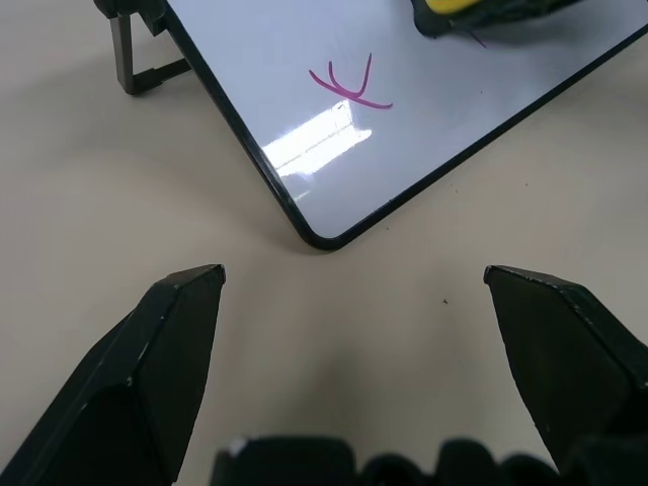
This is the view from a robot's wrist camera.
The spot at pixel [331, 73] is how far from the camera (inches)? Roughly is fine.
About 6 inches
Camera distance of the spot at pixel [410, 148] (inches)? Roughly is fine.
About 7 inches
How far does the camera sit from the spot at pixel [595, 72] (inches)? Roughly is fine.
About 9 inches
